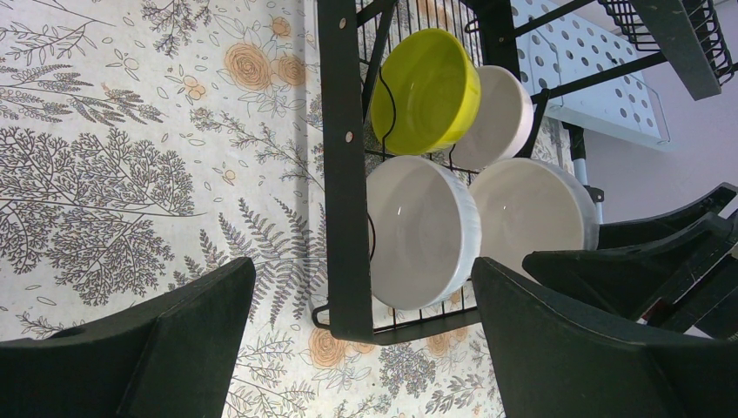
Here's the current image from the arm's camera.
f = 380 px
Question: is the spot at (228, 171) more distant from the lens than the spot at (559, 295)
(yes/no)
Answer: Yes

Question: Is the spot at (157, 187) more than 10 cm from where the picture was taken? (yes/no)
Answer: Yes

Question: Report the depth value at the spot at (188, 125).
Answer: 26.4 cm

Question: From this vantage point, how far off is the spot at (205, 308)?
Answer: 10.3 cm

